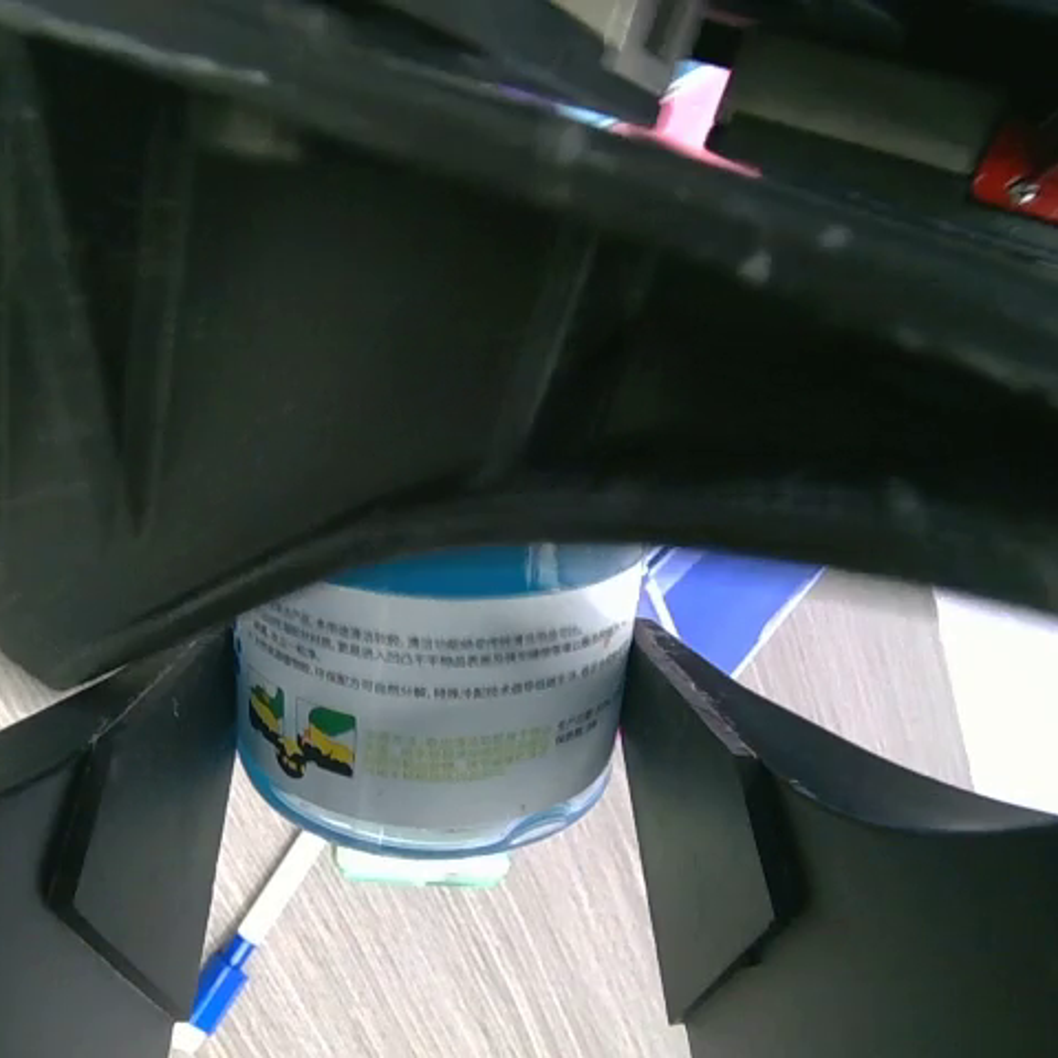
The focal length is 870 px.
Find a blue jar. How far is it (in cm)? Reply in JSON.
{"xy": [435, 684], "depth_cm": 10.9}
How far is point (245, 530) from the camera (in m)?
0.069
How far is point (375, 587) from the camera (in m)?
0.106
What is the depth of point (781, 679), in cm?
50.9
